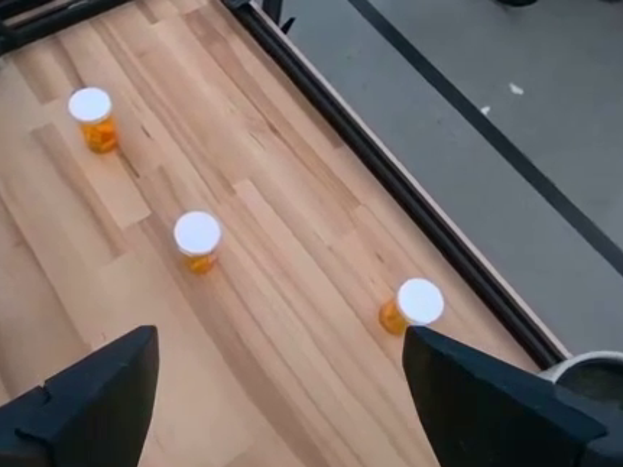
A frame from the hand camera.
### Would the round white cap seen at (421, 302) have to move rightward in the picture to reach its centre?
No

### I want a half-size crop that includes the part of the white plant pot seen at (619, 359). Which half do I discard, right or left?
Left

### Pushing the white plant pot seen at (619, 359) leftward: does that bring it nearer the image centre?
Yes

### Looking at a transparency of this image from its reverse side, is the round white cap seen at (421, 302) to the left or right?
Left

